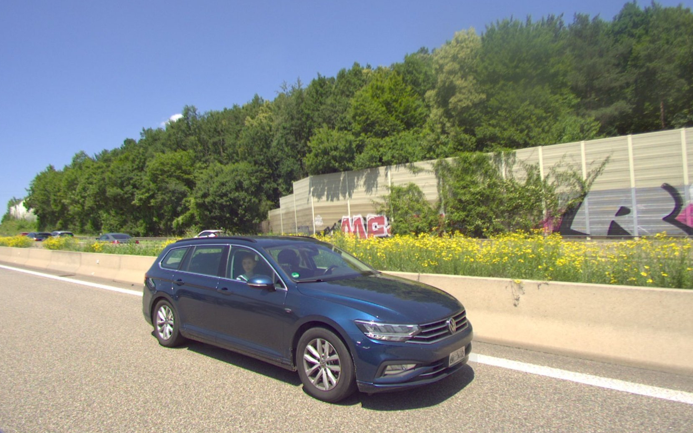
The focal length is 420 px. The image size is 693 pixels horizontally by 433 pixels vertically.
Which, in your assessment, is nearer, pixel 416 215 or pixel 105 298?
pixel 105 298

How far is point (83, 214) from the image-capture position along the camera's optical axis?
75.2 m

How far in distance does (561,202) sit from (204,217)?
37.2 m

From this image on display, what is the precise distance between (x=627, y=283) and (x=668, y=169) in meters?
19.2

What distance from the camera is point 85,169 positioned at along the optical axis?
73.9 metres

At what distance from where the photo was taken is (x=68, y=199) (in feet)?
247

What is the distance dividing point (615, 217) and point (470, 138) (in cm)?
943

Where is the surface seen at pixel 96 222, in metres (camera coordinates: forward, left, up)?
(70.36, 43.97, -0.95)

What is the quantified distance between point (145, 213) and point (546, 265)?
61416mm

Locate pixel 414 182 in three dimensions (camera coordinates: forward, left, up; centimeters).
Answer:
(2892, -459, 226)

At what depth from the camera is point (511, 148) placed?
2546 cm

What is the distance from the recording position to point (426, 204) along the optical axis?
92.7 feet

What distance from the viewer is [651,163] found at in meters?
21.0

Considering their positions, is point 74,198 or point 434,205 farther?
point 74,198

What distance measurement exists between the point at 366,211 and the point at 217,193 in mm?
19747

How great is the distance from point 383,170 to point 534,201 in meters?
10.5

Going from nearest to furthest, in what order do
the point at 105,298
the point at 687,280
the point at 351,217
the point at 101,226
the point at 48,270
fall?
the point at 687,280
the point at 105,298
the point at 48,270
the point at 351,217
the point at 101,226

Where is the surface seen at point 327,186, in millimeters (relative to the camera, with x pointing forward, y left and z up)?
(34184, 1625, 2436)

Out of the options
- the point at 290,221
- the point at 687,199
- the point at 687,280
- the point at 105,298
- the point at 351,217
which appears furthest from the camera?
the point at 290,221

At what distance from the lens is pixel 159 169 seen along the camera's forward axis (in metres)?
54.6

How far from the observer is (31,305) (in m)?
8.53

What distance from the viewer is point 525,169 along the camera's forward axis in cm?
2434

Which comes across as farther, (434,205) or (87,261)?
(434,205)
